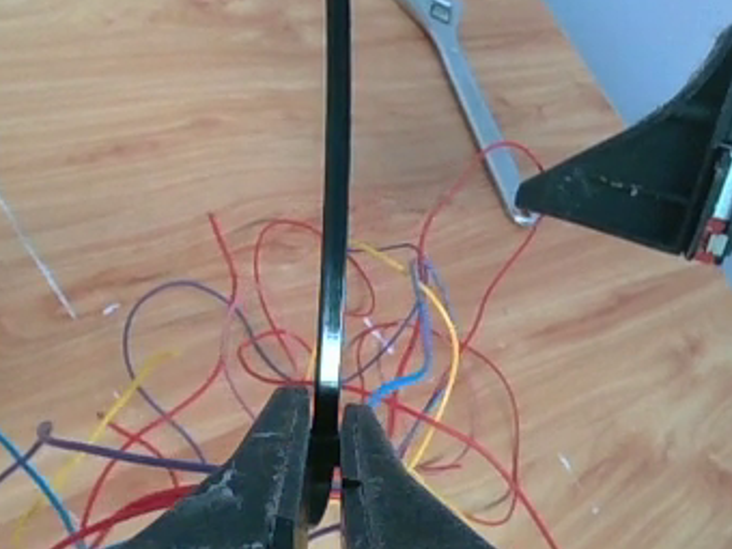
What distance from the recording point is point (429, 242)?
0.555 m

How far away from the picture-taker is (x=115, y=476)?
36.9 cm

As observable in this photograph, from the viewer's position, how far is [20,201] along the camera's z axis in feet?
1.357

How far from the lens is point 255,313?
0.454 m

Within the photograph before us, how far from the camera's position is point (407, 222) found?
0.553m

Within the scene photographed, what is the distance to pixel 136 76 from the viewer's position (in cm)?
49.5

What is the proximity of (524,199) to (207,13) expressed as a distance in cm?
27.9

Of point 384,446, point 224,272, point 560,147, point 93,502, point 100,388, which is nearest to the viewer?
point 384,446

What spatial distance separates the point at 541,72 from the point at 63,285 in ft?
1.577

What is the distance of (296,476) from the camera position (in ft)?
0.340

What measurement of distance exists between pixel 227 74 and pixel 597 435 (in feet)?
1.086

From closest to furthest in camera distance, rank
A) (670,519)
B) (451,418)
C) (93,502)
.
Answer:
1. (93,502)
2. (451,418)
3. (670,519)

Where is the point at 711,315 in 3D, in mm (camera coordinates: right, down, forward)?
(276, 33, 684)

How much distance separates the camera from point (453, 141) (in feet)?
2.045

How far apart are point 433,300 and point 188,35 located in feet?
0.748

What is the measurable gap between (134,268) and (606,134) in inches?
18.26

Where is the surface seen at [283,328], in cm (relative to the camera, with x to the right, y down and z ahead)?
(-4.6, 3.0, 45.9)

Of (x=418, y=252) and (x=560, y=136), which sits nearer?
(x=418, y=252)

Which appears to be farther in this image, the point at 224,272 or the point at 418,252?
the point at 418,252

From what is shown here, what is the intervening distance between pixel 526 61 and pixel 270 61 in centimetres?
26.5

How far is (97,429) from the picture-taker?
0.376m

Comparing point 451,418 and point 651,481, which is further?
point 651,481

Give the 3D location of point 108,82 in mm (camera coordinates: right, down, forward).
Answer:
(-148, -110, 482)
